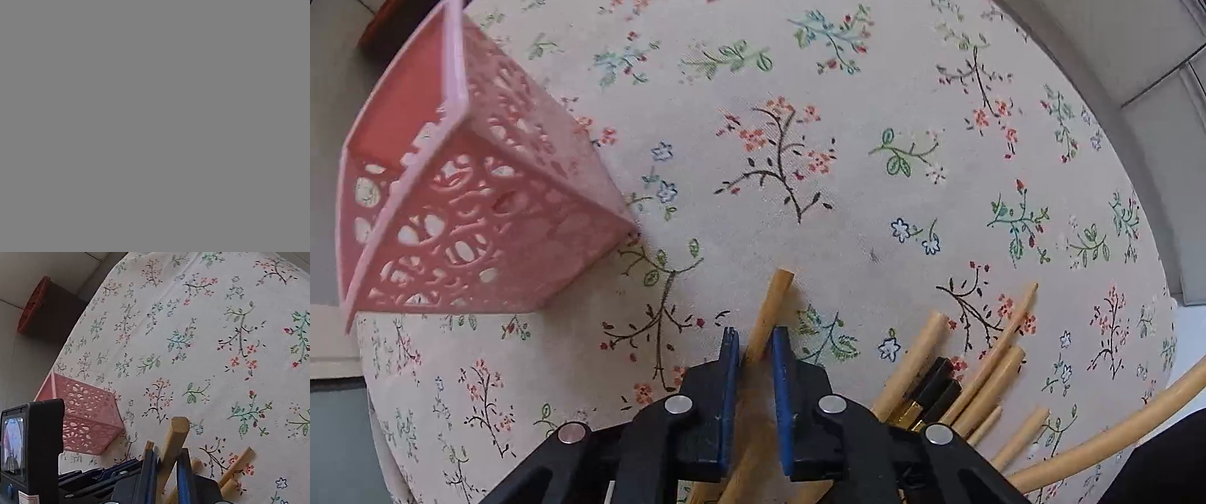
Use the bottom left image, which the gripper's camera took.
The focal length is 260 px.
**Question:** I want to know how far the wooden chopstick at x=174, y=437 is from the flowered cloth at x=299, y=367. In millimetres, please.
**Answer:** approx. 148mm

**Question:** What depth would a depth sensor at the camera report for the flowered cloth at x=299, y=367? In millimetres, please.
**Answer:** approx. 198mm

**Question:** How far back from the lens is pixel x=292, y=288? In millimetres, please.
**Answer:** approx. 221mm

